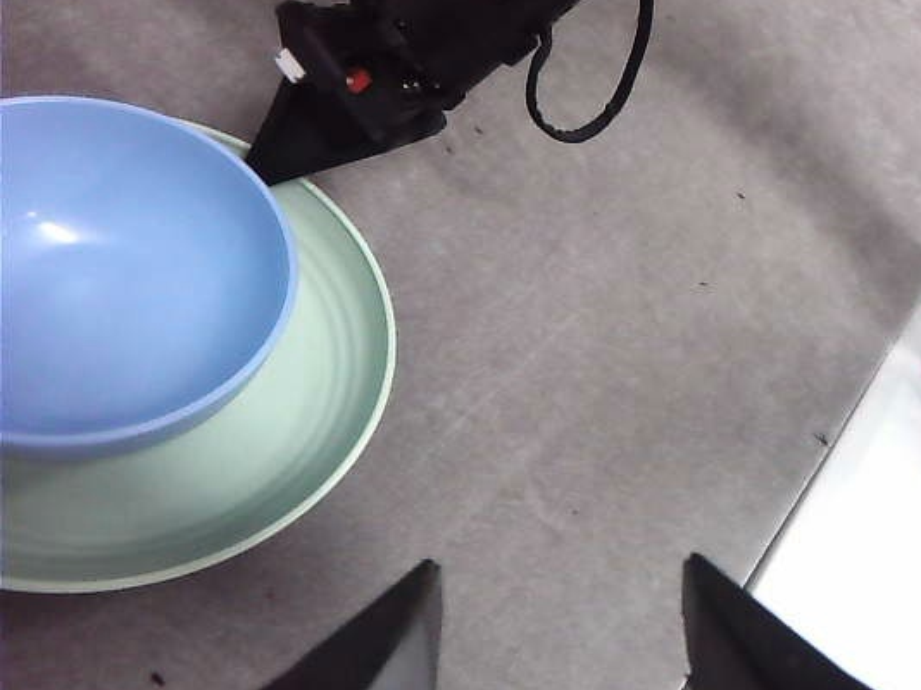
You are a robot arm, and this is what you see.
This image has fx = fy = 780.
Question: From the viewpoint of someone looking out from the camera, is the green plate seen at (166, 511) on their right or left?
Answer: Left

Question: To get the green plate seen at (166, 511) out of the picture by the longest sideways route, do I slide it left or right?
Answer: Right

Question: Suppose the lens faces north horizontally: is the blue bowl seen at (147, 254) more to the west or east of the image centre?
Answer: West

